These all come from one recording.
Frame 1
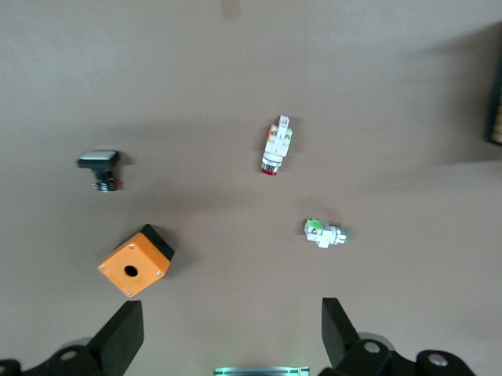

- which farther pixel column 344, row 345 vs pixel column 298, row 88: pixel column 298, row 88
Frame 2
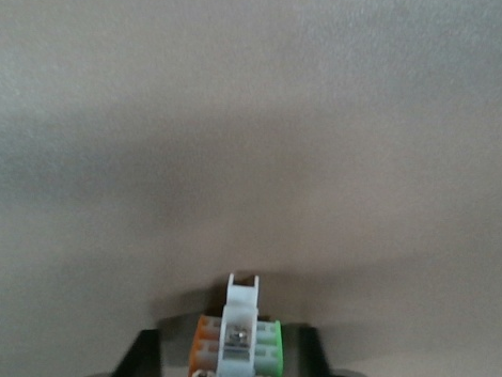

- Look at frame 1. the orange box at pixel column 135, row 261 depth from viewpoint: 454 millimetres
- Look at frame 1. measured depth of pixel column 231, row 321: 579 millimetres
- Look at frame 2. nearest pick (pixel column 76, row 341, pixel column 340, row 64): pixel column 340, row 64
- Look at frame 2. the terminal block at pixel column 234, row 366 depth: 122 millimetres
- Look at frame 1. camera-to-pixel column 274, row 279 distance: 538 millimetres
